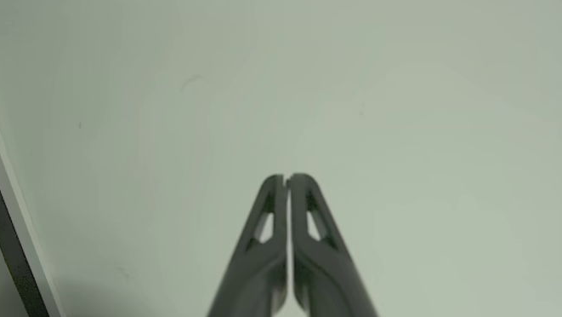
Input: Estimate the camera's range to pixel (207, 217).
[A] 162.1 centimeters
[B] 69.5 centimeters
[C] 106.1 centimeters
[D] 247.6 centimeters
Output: B
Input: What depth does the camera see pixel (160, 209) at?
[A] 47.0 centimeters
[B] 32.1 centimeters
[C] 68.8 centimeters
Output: C
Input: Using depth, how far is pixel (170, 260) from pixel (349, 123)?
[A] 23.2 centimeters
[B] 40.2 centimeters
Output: B
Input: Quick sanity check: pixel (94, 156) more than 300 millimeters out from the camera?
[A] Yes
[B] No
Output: A
